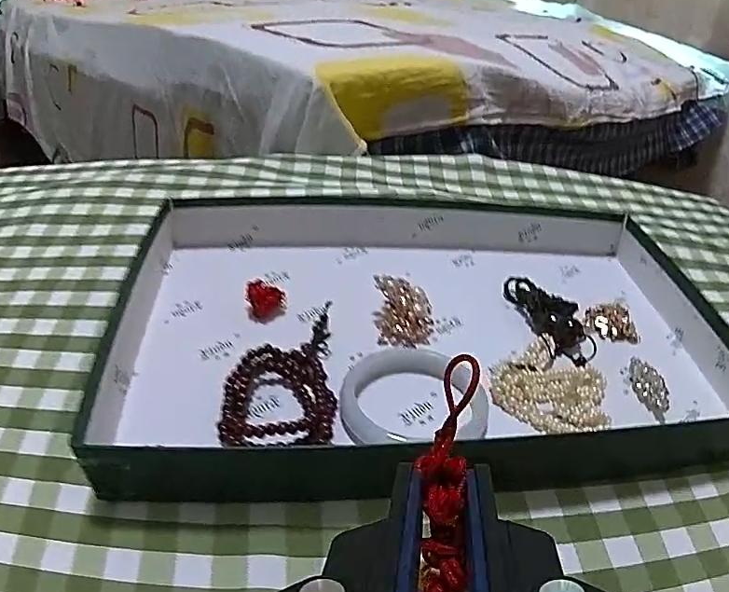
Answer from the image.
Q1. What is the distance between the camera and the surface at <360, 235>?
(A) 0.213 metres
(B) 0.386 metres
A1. B

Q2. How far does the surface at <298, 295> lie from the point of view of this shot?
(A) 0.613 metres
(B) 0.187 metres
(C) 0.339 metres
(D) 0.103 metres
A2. C

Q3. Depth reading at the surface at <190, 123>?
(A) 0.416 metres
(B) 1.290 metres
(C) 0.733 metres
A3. C

